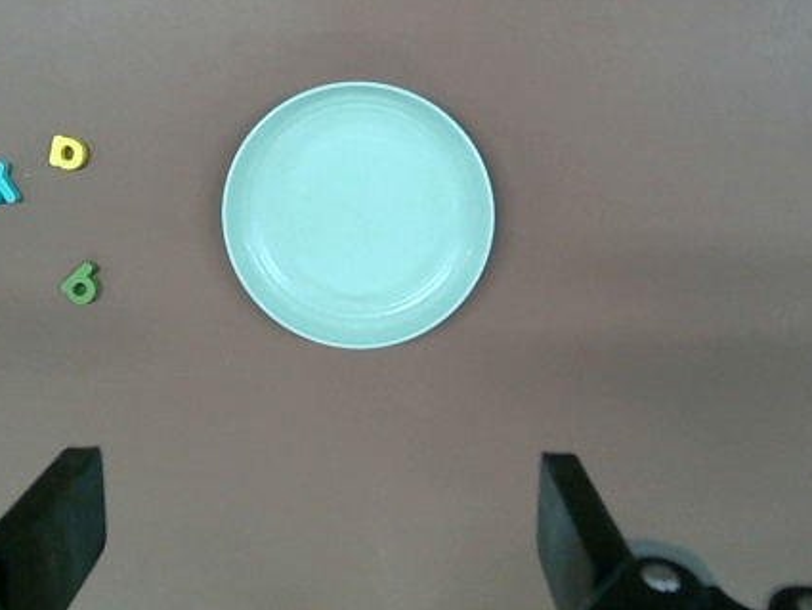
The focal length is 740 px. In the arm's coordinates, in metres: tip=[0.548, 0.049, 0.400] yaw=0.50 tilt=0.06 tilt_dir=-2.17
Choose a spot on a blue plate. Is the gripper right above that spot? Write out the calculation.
Blue plate: at (358, 192)
Spot straight below the gripper: (385, 203)
Offset right in the image ≈ -0.020 m
Offset up in the image ≈ 0.009 m
Image right, in the arm's axes = (cos(yaw), sin(yaw)) = (cos(0.50), sin(0.50)) = (0.878, 0.479)
Image up, in the arm's axes = (-sin(yaw), cos(yaw)) = (-0.479, 0.878)
Move = offset right · image right + offset up · image up = -0.020 · (0.878, 0.479) + 0.009 · (-0.479, 0.878) = (-0.022, -0.002) m
Goal = tip + move = (0.548, 0.049) + (-0.022, -0.002) = (0.526, 0.047) m
Length of the move = √((-0.022)² + (-0.002)²) = 0.022 m
Lined up (within 0.02 m)? 0.022 ≥ 0.02, so no
